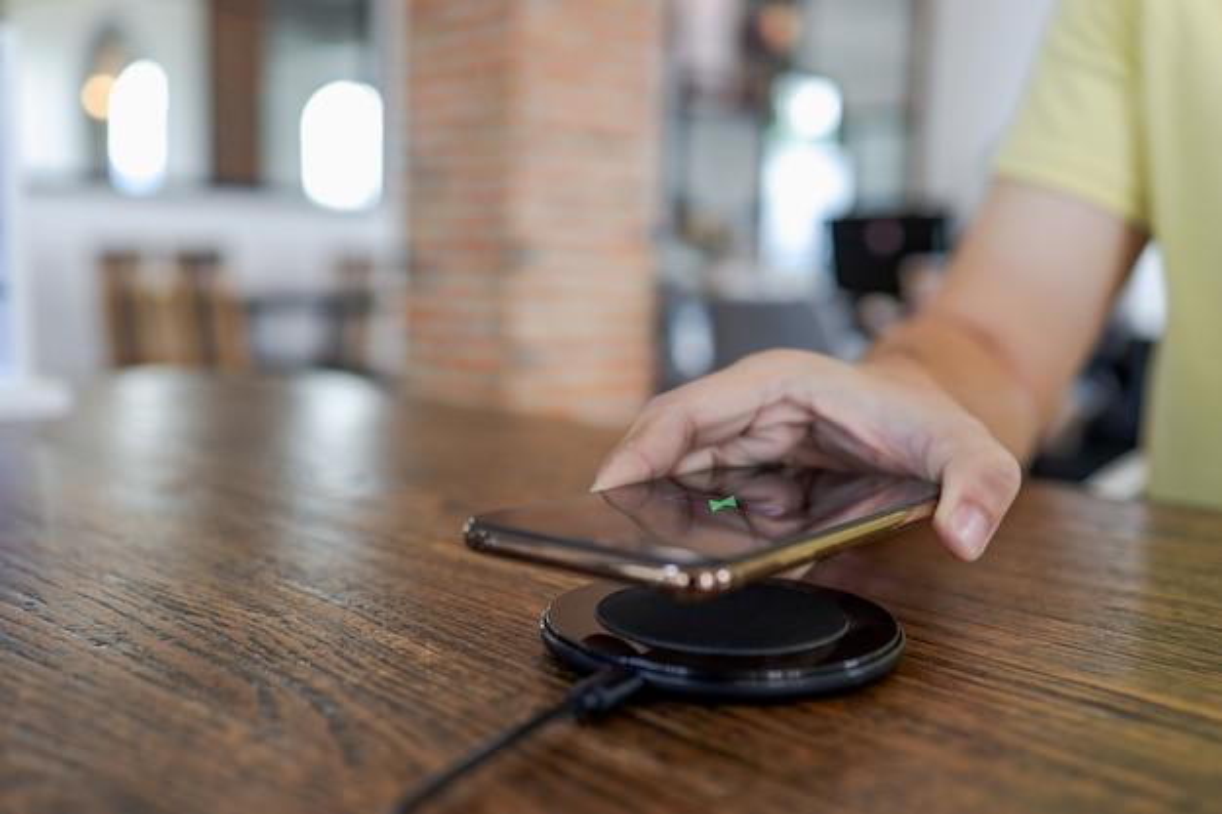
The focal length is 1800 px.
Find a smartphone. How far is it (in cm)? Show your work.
Pixel: (705, 526)
Endpoints: (471, 545), (936, 502)
Apparent span = sqrt((936 - 471)^2 + (545 - 502)^2) = 467 px
Actual span: about 13.0 cm
Distance = focal length * actual span / apparent span = 1800 * 13.0 / 467 = 50.1 cm
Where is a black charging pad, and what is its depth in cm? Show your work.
Pixel: (729, 639)
Endpoints: (541, 631), (900, 647)
Apparent span = sqrt((900 - 541)^2 + (647 - 631)^2) = 359 px
Actual span: about 9.9 cm
Distance = focal length * actual span / apparent span = 1800 * 9.9 / 359 = 49.6 cm
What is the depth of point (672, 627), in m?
0.50
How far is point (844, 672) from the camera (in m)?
0.48
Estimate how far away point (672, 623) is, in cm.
50.2
